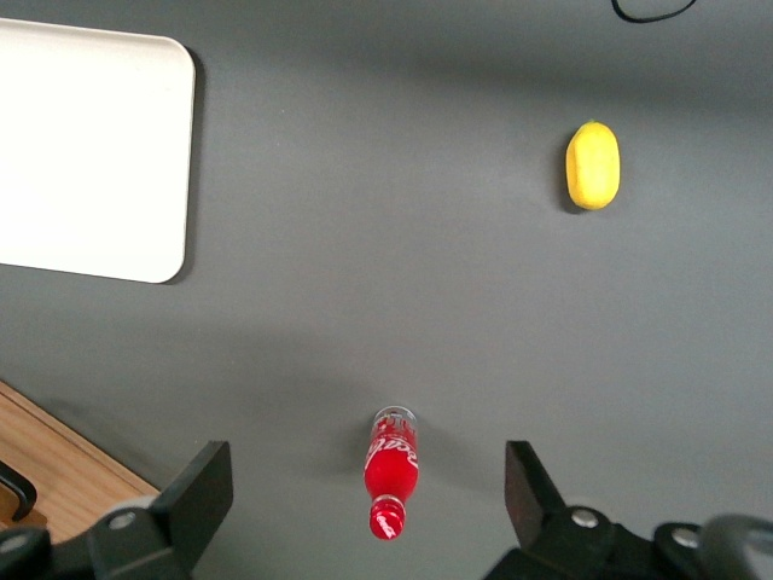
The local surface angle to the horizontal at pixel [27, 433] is 89 deg.
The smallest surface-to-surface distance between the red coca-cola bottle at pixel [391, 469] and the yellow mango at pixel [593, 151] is 11.3 inches.
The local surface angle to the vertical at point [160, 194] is 89 deg.
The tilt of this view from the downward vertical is 8 deg.
